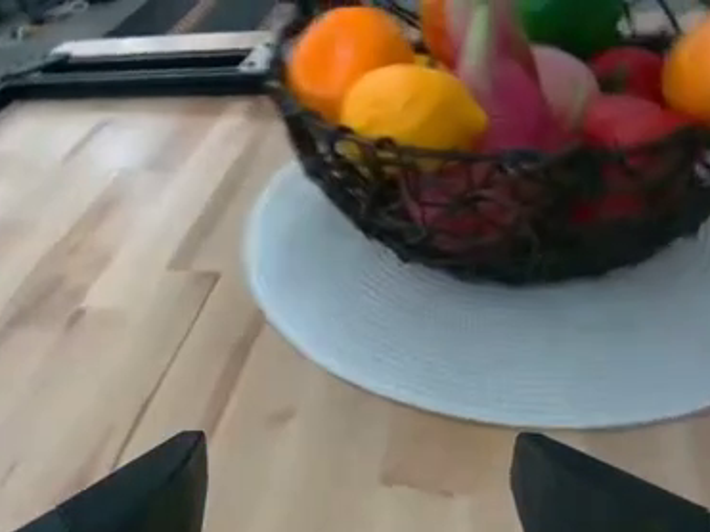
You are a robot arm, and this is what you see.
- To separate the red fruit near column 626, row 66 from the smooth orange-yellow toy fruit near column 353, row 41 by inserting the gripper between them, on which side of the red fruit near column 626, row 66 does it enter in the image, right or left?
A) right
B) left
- B) left
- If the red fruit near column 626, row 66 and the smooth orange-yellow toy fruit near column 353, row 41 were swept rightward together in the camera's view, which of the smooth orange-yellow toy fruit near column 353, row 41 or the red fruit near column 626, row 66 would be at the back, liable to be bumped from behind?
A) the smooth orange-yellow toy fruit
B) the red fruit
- A) the smooth orange-yellow toy fruit
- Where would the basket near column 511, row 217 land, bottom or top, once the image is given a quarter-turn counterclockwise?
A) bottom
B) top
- B) top
